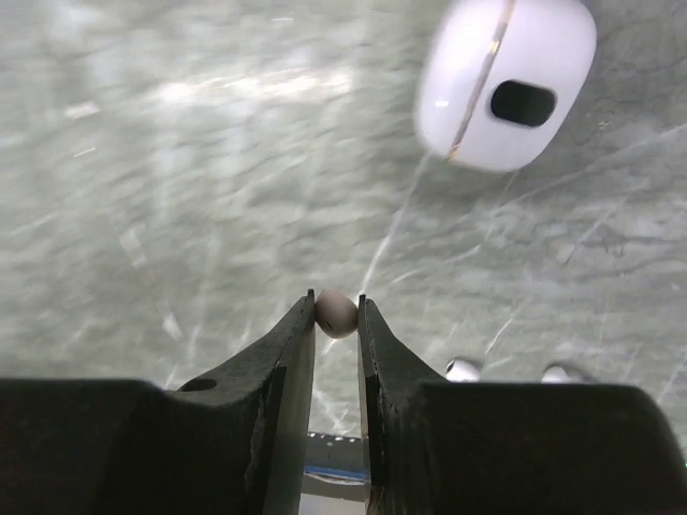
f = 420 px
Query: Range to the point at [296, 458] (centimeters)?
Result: Approximately 9.0cm.
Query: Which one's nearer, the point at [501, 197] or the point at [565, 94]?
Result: The point at [565, 94].
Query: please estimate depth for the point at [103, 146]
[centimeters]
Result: Approximately 18.3cm.
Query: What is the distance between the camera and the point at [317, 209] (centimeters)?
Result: Approximately 18.7cm.
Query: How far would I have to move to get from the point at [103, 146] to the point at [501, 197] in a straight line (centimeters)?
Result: Approximately 17.1cm.
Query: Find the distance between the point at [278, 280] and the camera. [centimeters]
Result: Approximately 22.1cm.
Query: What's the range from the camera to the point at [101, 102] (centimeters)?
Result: Approximately 16.9cm.
